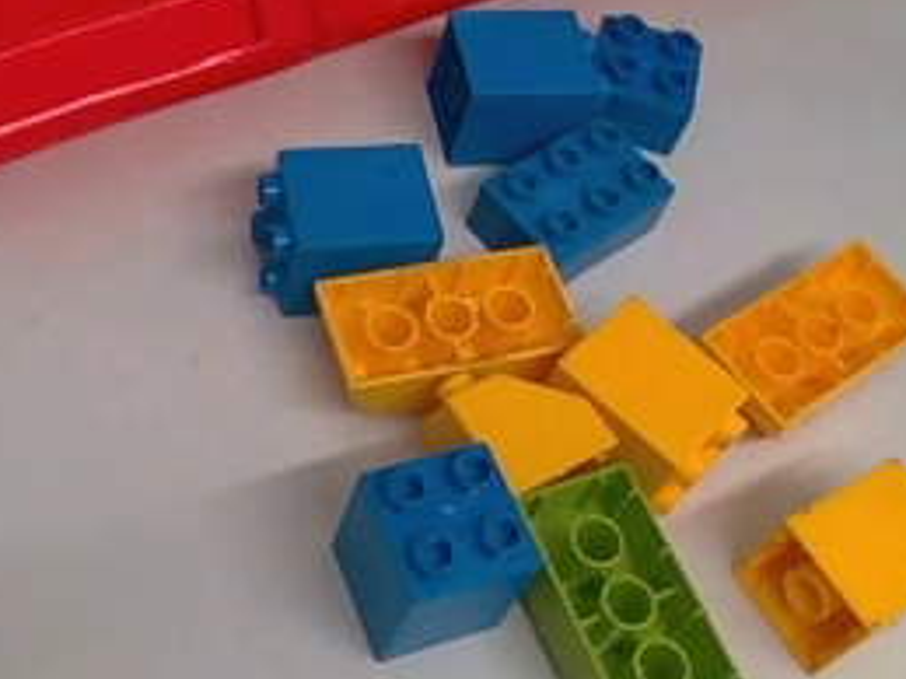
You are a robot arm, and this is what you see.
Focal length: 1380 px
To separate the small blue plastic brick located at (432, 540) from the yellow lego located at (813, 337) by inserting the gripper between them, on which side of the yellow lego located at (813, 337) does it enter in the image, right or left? left
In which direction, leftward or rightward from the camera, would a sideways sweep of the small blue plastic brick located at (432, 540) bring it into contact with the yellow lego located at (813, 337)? rightward
